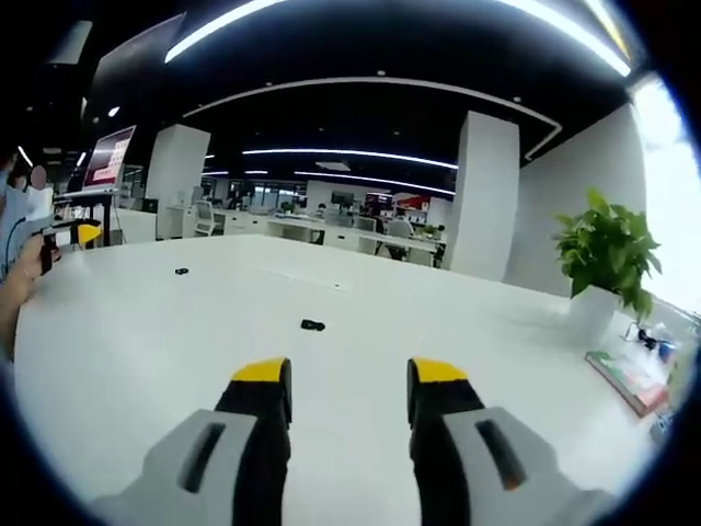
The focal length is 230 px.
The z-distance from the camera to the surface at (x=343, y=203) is 403cm.
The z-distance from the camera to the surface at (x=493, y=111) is 173cm.
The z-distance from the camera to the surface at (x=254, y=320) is 29cm.
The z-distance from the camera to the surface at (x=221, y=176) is 426cm.
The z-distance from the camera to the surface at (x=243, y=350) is 22cm.
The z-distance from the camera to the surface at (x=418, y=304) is 48cm.
